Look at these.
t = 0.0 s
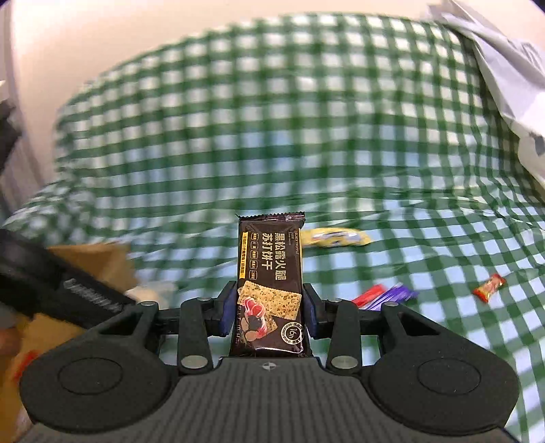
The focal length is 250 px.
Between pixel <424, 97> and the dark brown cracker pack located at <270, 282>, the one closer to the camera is the dark brown cracker pack located at <270, 282>.
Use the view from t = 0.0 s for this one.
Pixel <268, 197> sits 51.0 centimeters from the camera.
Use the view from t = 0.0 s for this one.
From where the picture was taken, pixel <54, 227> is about 45.0 centimeters away.
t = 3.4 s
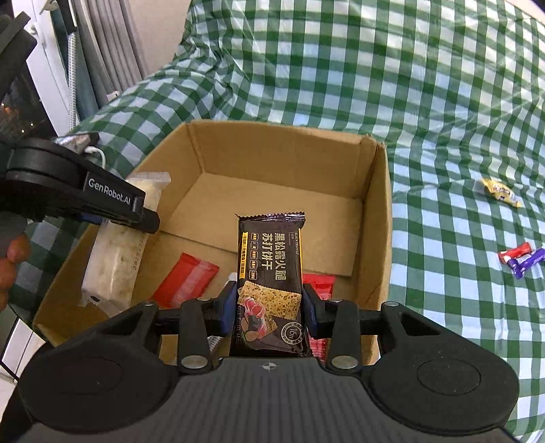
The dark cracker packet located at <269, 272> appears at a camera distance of 14.2 centimeters.
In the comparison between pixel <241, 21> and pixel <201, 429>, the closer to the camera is pixel <201, 429>.
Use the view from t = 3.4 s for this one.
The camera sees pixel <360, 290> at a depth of 23.0 centimeters.
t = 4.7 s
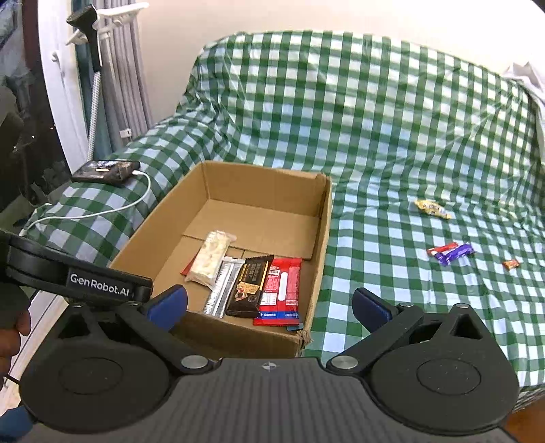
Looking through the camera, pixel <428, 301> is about 38.3 centimeters away.
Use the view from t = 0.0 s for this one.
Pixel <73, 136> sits 51.0 centimeters from the camera.
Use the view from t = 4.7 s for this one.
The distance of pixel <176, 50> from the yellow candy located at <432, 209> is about 106.5 centimeters.
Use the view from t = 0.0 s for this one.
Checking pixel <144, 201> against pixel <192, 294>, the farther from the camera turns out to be pixel <144, 201>.
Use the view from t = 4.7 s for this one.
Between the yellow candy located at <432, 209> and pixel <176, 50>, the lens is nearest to the yellow candy located at <432, 209>.
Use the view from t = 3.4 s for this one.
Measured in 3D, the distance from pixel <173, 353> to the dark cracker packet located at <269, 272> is 15.3 centimeters.
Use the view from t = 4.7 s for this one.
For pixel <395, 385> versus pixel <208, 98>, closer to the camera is pixel <395, 385>.
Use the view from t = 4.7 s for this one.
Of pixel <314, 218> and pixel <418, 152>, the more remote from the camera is pixel <418, 152>.
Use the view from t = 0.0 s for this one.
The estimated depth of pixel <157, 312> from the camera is 8.6 centimeters.
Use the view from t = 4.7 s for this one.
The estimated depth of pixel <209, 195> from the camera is 57.0 centimeters.
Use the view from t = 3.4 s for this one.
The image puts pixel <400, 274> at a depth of 29.2 centimeters.
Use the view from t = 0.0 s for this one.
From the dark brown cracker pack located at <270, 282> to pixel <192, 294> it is 27.4 centimeters.
